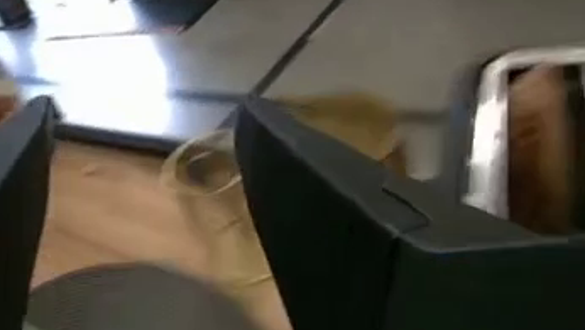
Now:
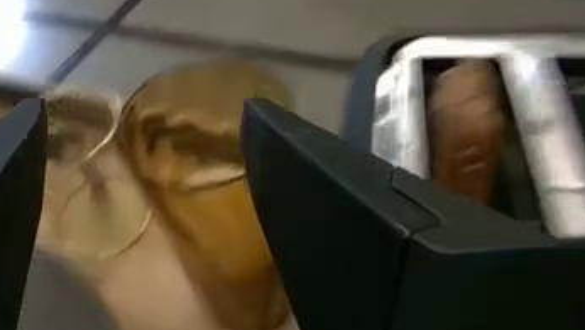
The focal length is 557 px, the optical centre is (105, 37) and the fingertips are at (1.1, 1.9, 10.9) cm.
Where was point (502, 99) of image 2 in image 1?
[578, 99]
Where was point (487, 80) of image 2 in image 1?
[561, 84]
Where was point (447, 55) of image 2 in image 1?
[531, 63]
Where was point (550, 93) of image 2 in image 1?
out of view
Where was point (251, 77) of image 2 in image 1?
[368, 121]
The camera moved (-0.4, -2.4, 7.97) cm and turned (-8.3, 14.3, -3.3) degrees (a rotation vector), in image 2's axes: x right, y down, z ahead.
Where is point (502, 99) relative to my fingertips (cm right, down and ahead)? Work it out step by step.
In image 1: (578, 99)
Lens distortion: small
With the camera's turn undone = (578, 99) rotated by (8.3, -14.3, 3.3) degrees = (373, 34)
Disparity in x = 373 − 502 = -129 px
Pixels from centre = 373 − 105 = 268 px
Depth = (focal length × move right − pixels from centre × move ahead) / disparity = (557 × (-0.4) − 268 × 7.97) / (-129) = (-222.8 − 2135.96) / (-129) = -2358.76 / (-129) = 18.3 cm
Right of the camera ≈ 13.2 cm
Down from the camera ≈ 2.1 cm
Offset = (right, down, depth) − fingertips = (13.2, 2.1, 18.3) − (1.1, 1.9, 10.9) = (12.1, 0.2, 7.4) cm
Between the fingers? no
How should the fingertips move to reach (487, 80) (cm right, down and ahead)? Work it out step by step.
In image 1: (561, 84)
Lens distortion: small
With the camera's turn undone = (561, 84) rotated by (8.3, -14.3, 3.3) degrees = (363, 21)
Disparity in x = 363 − 487 = -124 px
Pixels from centre = 363 − 105 = 258 px
Depth = (focal length × move right − pixels from centre × move ahead) / disparity = (557 × (-0.4) − 258 × 7.97) / (-124) = (-222.8 − 2056.26) / (-124) = -2279.06 / (-124) = 18.4 cm
Right of the camera ≈ 12.8 cm
Down from the camera ≈ 1.4 cm
Offset = (right, down, depth) − fingertips = (12.8, 1.4, 18.4) − (1.1, 1.9, 10.9) = (11.7, -0.5, 7.5) cm
Between the fingers? no
